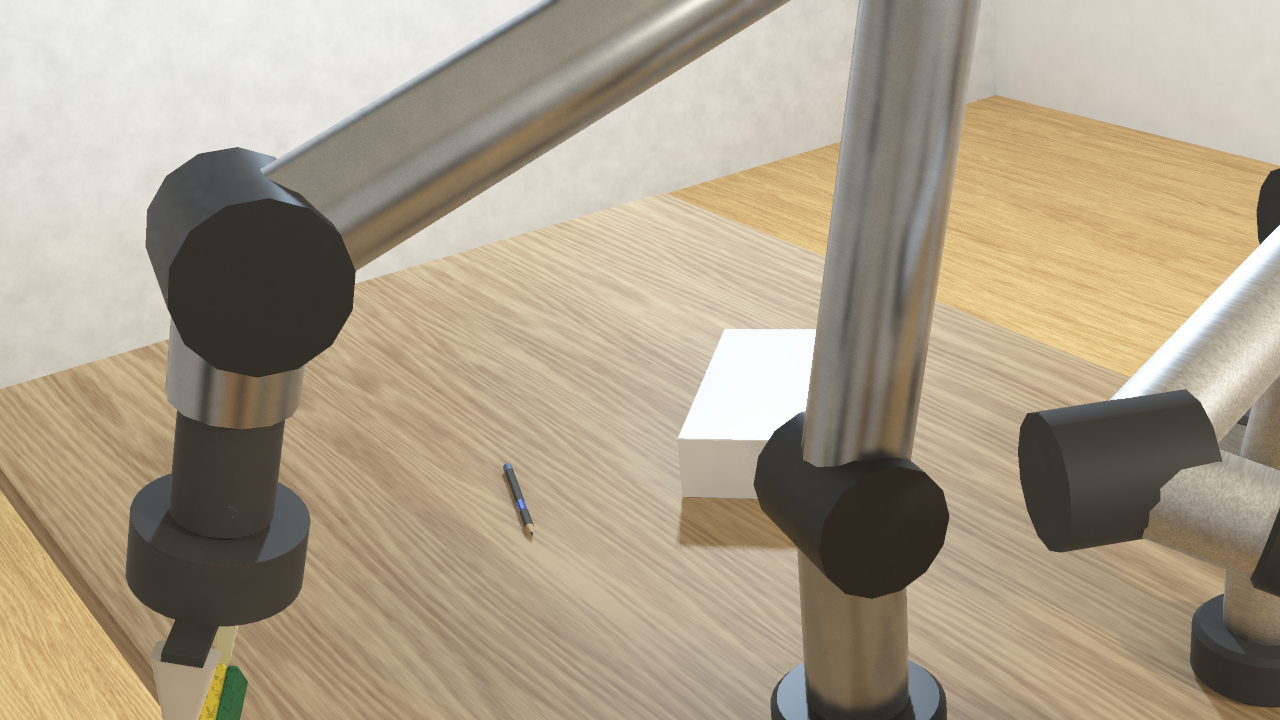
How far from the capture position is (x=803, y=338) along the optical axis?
1.490m

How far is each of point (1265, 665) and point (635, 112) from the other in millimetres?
3803

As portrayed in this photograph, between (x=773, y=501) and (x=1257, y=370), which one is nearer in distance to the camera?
(x=1257, y=370)

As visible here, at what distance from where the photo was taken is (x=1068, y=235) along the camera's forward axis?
4.300 m

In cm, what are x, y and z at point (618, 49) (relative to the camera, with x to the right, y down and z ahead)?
(-1.0, -14.1, 79.0)

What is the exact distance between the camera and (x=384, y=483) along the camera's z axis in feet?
4.675

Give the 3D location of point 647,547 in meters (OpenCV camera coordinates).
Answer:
(0.006, 0.139, 1.293)

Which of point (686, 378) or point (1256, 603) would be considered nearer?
point (1256, 603)

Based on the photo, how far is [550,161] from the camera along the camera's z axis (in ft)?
15.161

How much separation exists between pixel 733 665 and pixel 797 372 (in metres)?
0.349

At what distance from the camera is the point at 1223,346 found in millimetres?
819

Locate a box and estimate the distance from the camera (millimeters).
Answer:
(742, 408), 1376 millimeters

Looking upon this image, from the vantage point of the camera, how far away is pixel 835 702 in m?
1.014

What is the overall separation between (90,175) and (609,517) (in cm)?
293.3

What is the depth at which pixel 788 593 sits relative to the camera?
3.997 ft

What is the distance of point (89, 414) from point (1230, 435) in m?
1.000

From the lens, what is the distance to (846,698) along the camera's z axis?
3.309ft

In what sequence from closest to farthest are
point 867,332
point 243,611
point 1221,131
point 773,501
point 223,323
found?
point 223,323 < point 243,611 < point 867,332 < point 773,501 < point 1221,131
